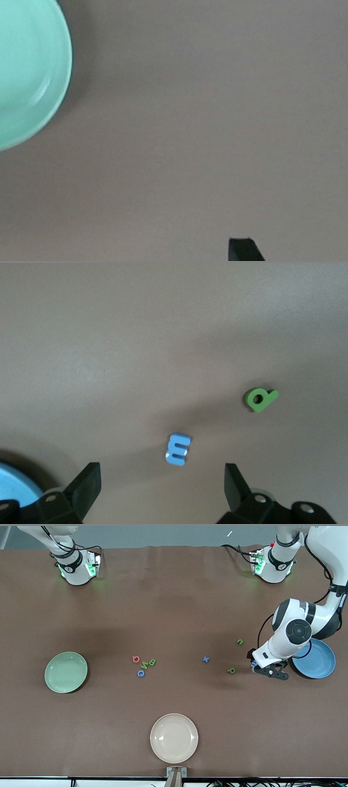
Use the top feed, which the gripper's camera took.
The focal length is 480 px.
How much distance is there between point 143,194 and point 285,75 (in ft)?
0.634

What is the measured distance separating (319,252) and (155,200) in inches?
7.98

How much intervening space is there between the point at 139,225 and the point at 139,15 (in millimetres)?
235

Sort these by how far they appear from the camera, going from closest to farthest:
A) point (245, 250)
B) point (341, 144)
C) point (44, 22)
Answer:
point (245, 250) < point (44, 22) < point (341, 144)

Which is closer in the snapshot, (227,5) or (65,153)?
(227,5)

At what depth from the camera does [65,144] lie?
0.493 metres

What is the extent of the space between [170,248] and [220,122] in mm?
162

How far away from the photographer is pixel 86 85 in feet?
1.535

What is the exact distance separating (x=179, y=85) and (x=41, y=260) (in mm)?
257

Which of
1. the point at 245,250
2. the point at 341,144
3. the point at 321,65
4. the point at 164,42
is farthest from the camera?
the point at 341,144

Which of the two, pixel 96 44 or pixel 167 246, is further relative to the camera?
pixel 167 246

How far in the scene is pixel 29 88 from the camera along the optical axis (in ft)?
1.483

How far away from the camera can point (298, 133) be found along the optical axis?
1.705 feet

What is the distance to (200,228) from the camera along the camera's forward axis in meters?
0.555

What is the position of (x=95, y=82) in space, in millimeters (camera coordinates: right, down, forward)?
(-78, -47, 468)

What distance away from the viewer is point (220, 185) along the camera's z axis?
21.07 inches

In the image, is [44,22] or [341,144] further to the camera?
[341,144]

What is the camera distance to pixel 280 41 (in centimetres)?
47.3

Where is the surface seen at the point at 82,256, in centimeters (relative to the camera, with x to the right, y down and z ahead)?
(-10.4, 14.2, 55.4)

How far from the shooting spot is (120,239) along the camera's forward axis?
21.65 inches

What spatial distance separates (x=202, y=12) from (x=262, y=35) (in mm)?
64

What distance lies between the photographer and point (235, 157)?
0.522 metres

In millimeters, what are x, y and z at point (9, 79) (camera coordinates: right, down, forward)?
(-159, -48, 449)
